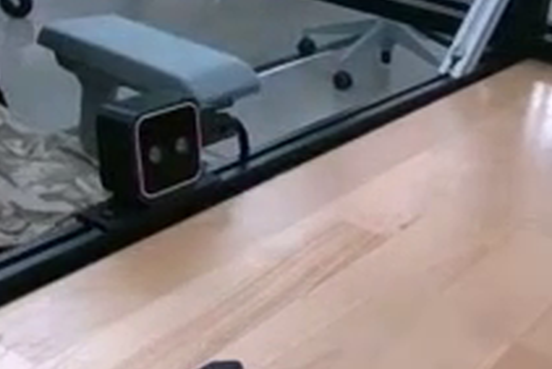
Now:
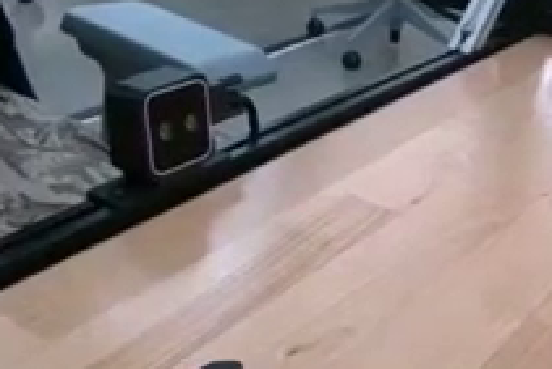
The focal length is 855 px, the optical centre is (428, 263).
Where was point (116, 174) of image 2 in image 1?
[105, 193]
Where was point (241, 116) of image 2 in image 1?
[232, 139]
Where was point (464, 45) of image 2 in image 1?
[454, 70]
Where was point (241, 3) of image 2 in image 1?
[233, 22]
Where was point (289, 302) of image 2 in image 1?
[277, 326]
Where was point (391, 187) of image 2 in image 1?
[380, 211]
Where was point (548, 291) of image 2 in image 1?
[535, 317]
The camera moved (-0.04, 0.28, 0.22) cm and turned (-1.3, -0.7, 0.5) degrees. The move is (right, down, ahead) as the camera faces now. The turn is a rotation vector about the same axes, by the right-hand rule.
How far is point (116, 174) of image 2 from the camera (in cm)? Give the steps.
Same point in image 1: (105, 193)
Lens distortion: small
Without the rotation = (105, 193) rotated by (1.3, 0.7, -0.5) degrees = (116, 177)
Parallax in y = 177 - 174 = 3 px, too small to triangulate
Depth by eye ~ 43.1 cm
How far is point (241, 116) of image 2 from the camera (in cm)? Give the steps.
Same point in image 1: (232, 139)
Lens distortion: small
Without the rotation = (232, 139) rotated by (1.3, 0.7, -0.5) degrees = (241, 121)
Parallax in y = 121 - 116 = 5 px, too small to triangulate
Depth by eye ~ 50.8 cm
